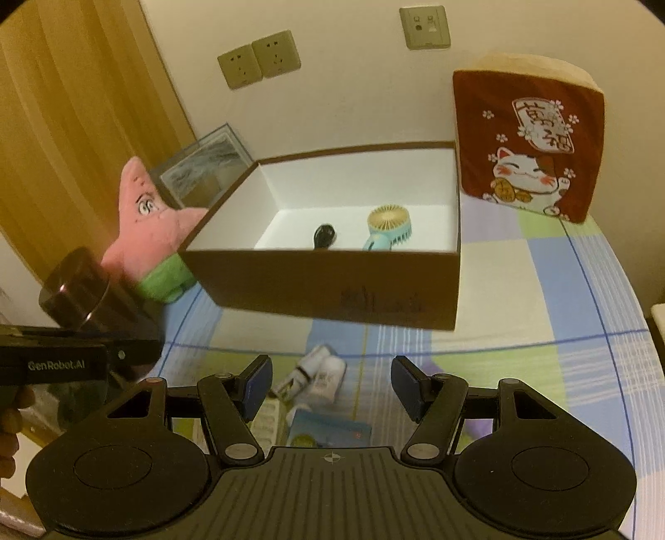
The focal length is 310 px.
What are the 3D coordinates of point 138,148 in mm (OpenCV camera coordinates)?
(-380, -274, 478)

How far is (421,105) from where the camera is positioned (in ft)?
1.717

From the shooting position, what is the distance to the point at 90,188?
383mm

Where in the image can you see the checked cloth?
(540,316)

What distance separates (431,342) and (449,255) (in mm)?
119

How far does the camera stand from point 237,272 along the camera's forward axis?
358 millimetres

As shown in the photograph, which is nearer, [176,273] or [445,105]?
[176,273]

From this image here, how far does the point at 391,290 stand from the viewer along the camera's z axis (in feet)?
0.990

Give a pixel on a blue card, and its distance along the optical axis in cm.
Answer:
(328, 432), 22.8 cm

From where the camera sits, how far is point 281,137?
2.064ft

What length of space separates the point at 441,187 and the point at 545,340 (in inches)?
11.06

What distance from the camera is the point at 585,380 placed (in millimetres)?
233

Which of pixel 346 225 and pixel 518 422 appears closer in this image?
pixel 518 422

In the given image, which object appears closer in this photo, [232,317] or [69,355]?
[69,355]

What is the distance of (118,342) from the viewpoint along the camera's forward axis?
161mm

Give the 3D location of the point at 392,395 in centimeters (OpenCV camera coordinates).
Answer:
(6.1, 11.0, 29.9)

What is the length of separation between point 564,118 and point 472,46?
10.31 inches

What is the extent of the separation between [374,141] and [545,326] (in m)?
0.497

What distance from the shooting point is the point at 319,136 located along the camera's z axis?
0.617m
